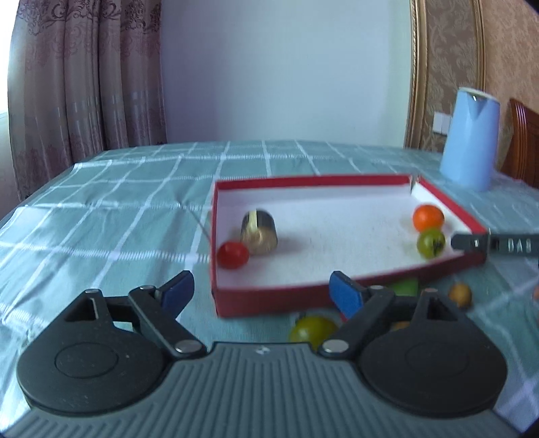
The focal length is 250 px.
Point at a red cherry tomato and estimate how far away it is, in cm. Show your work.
Position in the image: (232, 254)
Edges: (232, 241), (232, 269)
Size in pixels = 269 - 241 = 28 px
Physical size ≈ 2.5 cm
Depth = focal length * physical size / size in pixels = 250 * 2.5 / 28 = 22.3 cm
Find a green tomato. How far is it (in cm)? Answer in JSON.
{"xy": [431, 241], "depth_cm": 21.5}
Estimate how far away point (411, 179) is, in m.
0.361
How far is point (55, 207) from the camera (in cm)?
31.9
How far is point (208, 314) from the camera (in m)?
0.178
